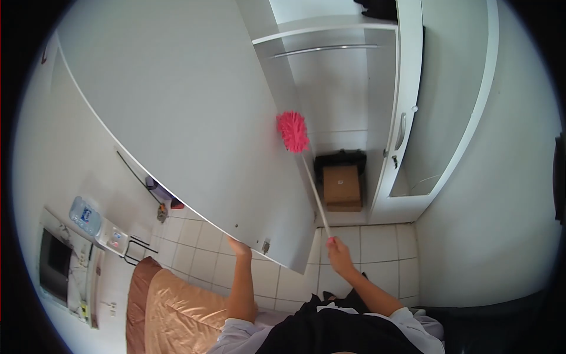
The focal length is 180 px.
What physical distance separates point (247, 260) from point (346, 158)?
101.8 centimetres

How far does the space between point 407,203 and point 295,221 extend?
67.8cm

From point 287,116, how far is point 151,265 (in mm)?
1418

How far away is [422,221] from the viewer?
1.008 meters

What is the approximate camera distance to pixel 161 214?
198.3cm

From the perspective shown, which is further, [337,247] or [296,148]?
[296,148]

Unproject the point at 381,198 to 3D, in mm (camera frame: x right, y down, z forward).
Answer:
(502, 111, 903)

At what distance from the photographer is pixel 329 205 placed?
1.280m

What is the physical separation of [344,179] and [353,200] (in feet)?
0.525

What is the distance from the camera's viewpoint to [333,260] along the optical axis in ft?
1.321

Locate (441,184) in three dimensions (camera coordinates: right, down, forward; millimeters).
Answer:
(779, 31, 692)

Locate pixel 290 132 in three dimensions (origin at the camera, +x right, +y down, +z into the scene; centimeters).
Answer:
(0.1, -13.7, 52.4)

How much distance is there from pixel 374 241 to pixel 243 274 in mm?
1136

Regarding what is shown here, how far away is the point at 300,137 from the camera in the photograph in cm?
51.7

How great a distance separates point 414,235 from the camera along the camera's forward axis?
1.137m

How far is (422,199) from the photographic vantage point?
0.833 m

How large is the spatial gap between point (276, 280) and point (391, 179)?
1089 mm

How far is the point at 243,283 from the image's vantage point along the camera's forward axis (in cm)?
39.4

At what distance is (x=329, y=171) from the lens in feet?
4.240
